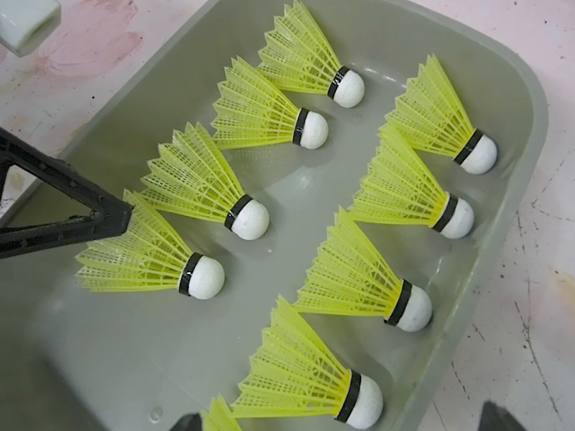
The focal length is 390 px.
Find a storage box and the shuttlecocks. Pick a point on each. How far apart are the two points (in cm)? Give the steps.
Storage box: pixel (79, 353), depth ≈ 25.9 cm
Shuttlecocks: pixel (348, 276), depth ≈ 21.2 cm
Gap across the image ≈ 18.8 cm
Depth gap = 25.9 − 21.2 = 4.7 cm
Distance = √(gap across the image² + depth gap²) = √(18.8² + 4.7²) = 19.4 cm
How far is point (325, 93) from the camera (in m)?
0.305
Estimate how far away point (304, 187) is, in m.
0.289
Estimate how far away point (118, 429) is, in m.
0.237
